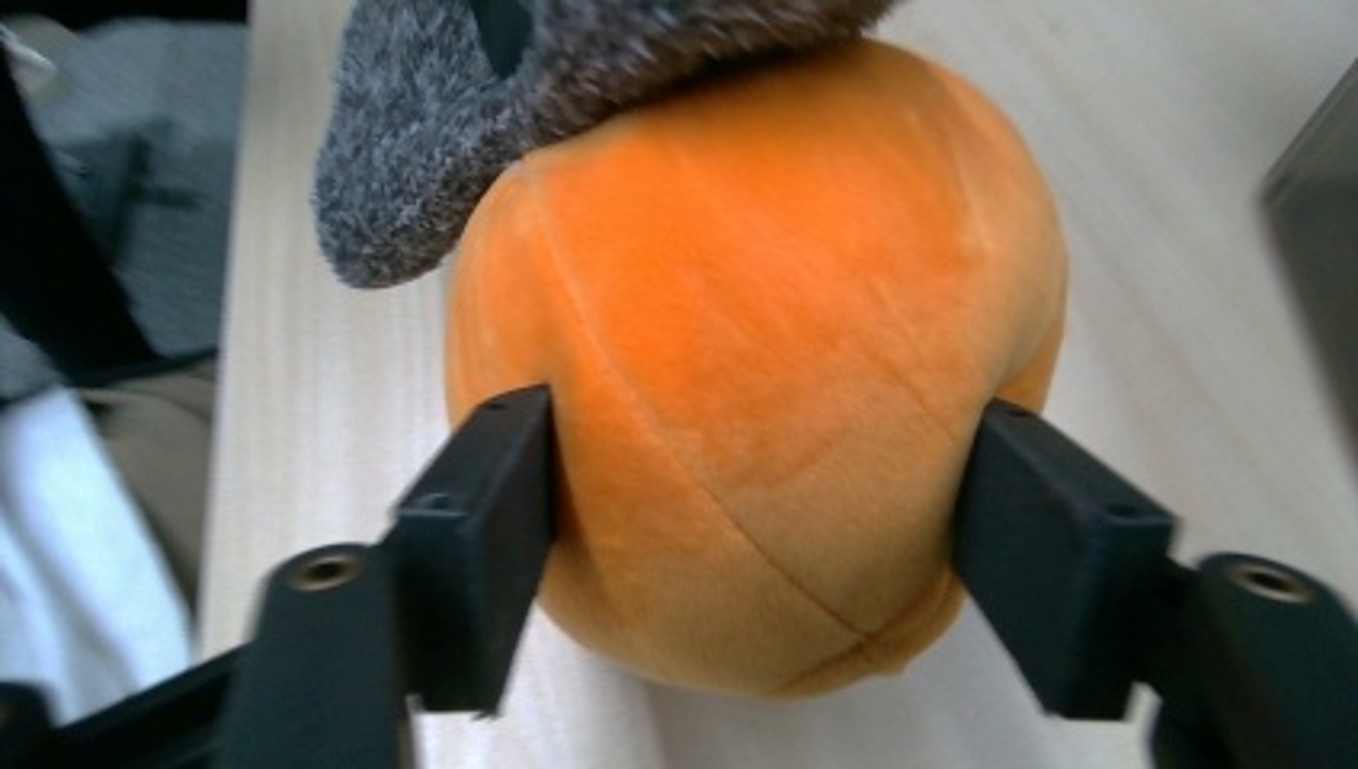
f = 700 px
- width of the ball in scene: 0.07 m
